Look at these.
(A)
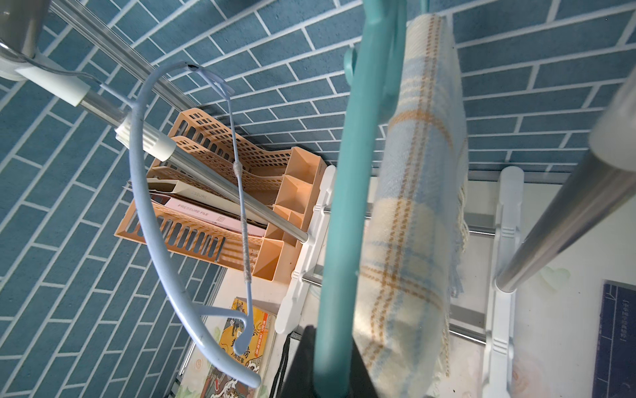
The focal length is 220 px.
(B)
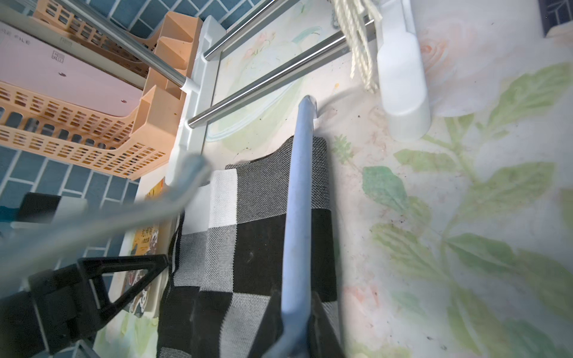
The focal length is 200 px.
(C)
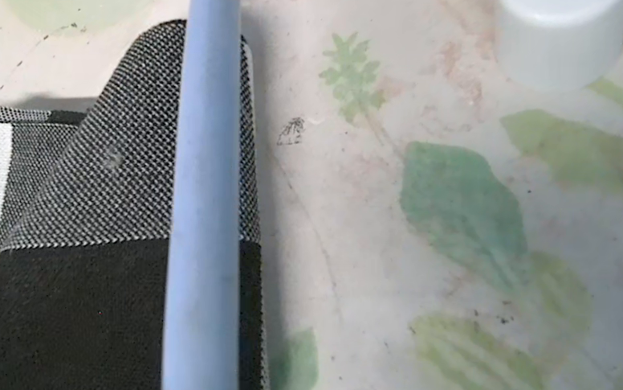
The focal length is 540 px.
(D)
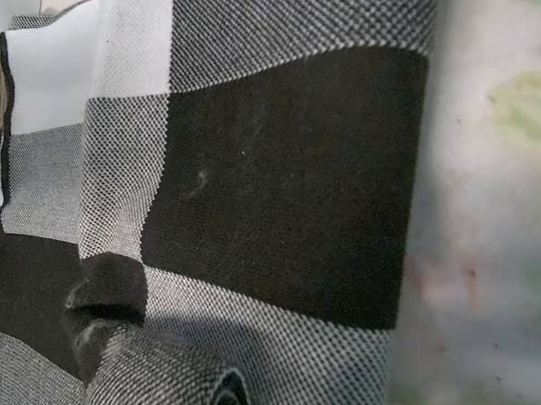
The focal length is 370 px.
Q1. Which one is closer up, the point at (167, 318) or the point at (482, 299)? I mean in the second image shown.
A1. the point at (482, 299)

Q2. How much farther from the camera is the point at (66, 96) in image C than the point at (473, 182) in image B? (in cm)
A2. 11.1 cm

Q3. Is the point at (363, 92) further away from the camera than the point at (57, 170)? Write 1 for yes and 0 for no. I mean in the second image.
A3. 0

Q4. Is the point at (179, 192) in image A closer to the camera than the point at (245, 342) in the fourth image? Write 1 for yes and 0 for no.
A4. 0

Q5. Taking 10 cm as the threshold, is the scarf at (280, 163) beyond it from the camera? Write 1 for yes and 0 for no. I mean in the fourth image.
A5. 1

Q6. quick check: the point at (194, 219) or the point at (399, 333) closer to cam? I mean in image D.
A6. the point at (399, 333)

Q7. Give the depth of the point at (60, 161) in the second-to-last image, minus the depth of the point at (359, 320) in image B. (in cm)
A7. 4.8 cm

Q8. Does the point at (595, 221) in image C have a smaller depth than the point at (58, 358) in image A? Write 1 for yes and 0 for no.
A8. 1

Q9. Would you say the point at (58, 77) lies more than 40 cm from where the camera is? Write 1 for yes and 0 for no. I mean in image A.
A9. 0

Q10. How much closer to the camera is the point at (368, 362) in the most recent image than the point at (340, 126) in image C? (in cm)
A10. 9.8 cm

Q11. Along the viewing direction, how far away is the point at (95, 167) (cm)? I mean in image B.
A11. 50.9 cm

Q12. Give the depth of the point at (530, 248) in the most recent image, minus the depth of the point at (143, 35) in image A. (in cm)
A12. -32.2 cm

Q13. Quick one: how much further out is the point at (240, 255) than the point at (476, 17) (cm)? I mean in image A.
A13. 40.8 cm

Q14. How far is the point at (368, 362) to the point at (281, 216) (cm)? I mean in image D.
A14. 4.8 cm

